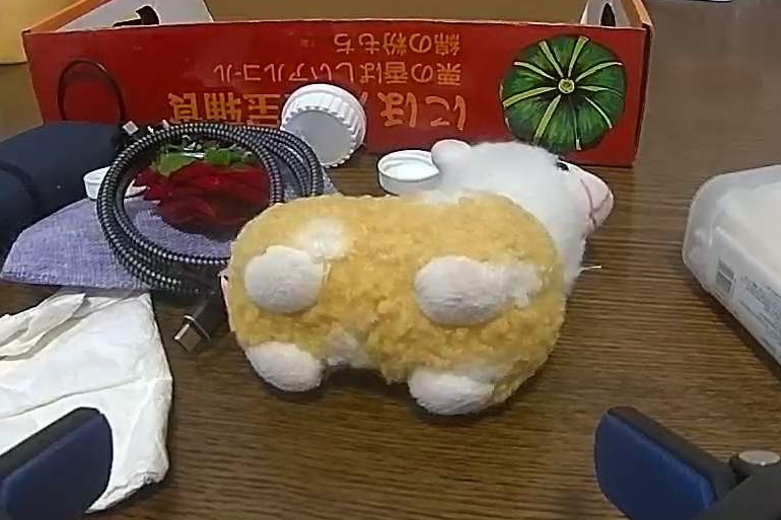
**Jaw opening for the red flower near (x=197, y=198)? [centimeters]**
3.0 centimeters

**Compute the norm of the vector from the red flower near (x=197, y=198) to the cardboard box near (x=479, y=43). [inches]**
5.7 inches

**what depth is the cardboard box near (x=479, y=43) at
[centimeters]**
33.3 centimeters

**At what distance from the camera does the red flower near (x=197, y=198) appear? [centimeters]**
29.3 centimeters

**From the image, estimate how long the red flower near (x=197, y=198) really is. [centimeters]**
5.2 centimeters

